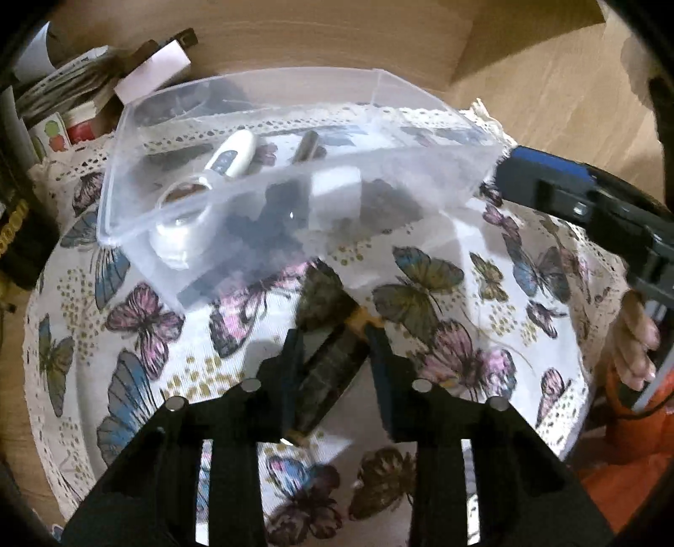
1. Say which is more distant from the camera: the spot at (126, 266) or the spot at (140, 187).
the spot at (140, 187)
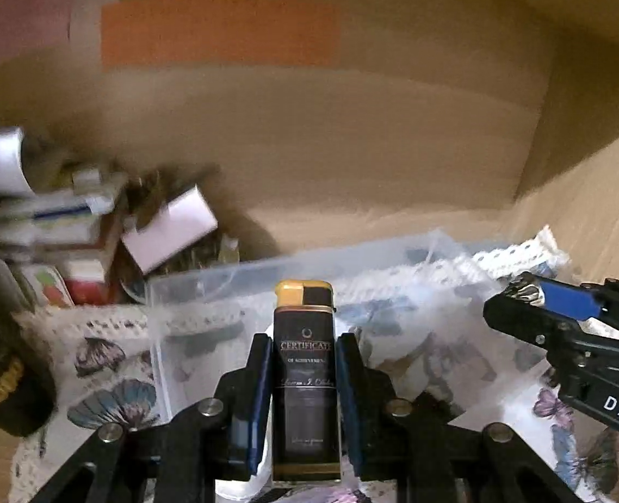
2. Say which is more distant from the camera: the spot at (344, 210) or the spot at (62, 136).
the spot at (344, 210)
